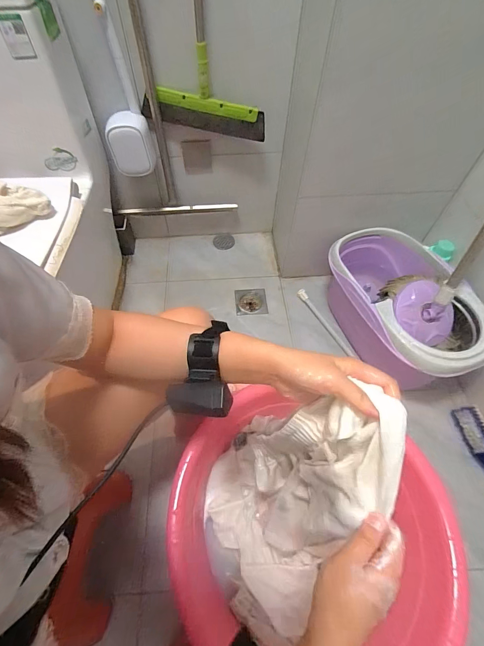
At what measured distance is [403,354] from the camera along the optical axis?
2.290ft

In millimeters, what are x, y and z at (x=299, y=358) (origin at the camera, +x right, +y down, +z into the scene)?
(57, 34, 320)

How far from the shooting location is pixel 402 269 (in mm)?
910

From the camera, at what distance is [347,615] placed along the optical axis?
28.5 centimetres

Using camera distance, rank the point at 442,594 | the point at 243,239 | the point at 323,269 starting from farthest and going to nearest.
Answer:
the point at 243,239
the point at 323,269
the point at 442,594

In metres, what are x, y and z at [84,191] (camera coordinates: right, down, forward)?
(-0.382, -0.321, 0.706)

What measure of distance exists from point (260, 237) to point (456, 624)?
39.21 inches

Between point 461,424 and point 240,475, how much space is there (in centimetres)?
54.5

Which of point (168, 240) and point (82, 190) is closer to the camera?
point (82, 190)

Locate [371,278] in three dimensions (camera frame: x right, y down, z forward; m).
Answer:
(0.396, -0.144, 0.964)

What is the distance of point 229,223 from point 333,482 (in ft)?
2.913

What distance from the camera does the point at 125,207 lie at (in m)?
0.959

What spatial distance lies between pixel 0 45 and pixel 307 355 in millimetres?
735

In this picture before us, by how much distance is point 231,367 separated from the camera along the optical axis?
33.9 cm

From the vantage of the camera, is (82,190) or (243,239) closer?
(82,190)

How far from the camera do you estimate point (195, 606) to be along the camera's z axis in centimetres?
59.5

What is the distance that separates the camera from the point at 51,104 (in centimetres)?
59.0

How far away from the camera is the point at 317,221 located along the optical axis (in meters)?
0.930

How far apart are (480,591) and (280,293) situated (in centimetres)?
76.4

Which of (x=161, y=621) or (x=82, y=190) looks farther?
(x=82, y=190)

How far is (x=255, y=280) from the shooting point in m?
1.033

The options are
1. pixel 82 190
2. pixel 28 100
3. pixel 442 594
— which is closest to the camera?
pixel 442 594

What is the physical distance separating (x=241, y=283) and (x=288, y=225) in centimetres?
24.2
